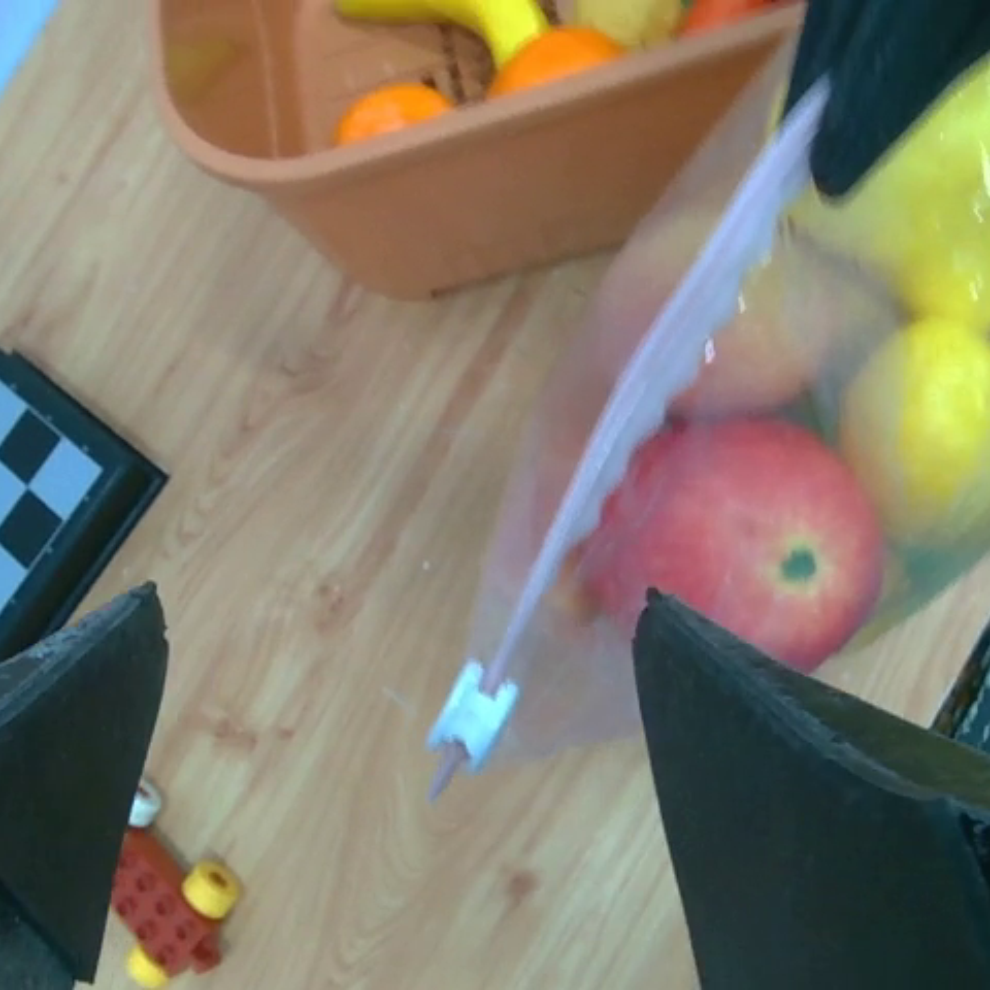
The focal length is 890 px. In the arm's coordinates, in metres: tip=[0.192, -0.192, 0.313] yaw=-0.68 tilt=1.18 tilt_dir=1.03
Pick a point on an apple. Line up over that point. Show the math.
Apple: pixel (741, 526)
Going straight down, the gripper lands at: (612, 699)
Gap right in the image ~ 0.057 m
Gap up in the image ~ 0.030 m
Image right, in the arm's axes = (cos(yaw), sin(yaw)) = (cos(-0.68), sin(-0.68)) = (0.778, -0.629)
Image up, in the arm's axes = (-sin(yaw), cos(yaw)) = (0.629, 0.778)
Move = gap right * image right + gap up * image up = 0.057 * (0.778, -0.629) + 0.030 * (0.629, 0.778) = (0.063, -0.013) m
Target = tip + move = (0.192, -0.192) + (0.063, -0.013) = (0.255, -0.205) m
Distance to move = sqrt(0.063**2 + (-0.013)**2) = 0.064 m
Lined up before moving (within 0.02 m)? 0.064 >= 0.02, so no
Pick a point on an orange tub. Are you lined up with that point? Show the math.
Orange tub: pixel (516, 184)
Going straight down, the gripper lands at: (612, 699)
Gap right in the image ~ -0.015 m
Gap up in the image ~ 0.205 m
Image right, in the arm's axes = (cos(yaw), sin(yaw)) = (cos(-0.68), sin(-0.68)) = (0.778, -0.629)
Image up, in the arm's axes = (-sin(yaw), cos(yaw)) = (0.629, 0.778)
Move = gap right * image right + gap up * image up = -0.015 * (0.778, -0.629) + 0.205 * (0.629, 0.778) = (0.117, 0.169) m
Target = tip + move = (0.192, -0.192) + (0.117, 0.169) = (0.309, -0.023) m
Distance to move = sqrt(0.117**2 + 0.169**2) = 0.206 m
Lined up (within 0.02 m)? 0.206 >= 0.02, so no
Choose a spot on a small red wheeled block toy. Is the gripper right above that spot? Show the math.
Small red wheeled block toy: pixel (170, 898)
Going straight down, the gripper lands at: (612, 699)
Gap right in the image ~ -0.217 m
Gap up in the image ~ -0.096 m
Image right, in the arm's axes = (cos(yaw), sin(yaw)) = (cos(-0.68), sin(-0.68)) = (0.778, -0.629)
Image up, in the arm's axes = (-sin(yaw), cos(yaw)) = (0.629, 0.778)
Move = gap right * image right + gap up * image up = -0.217 * (0.778, -0.629) + (-0.096) * (0.629, 0.778) = (-0.229, 0.062) m
Target = tip + move = (0.192, -0.192) + (-0.229, 0.062) = (-0.037, -0.130) m
Distance to move = sqrt((-0.229)**2 + 0.062**2) = 0.237 m
Lined up (within 0.02 m)? 0.237 >= 0.02, so no
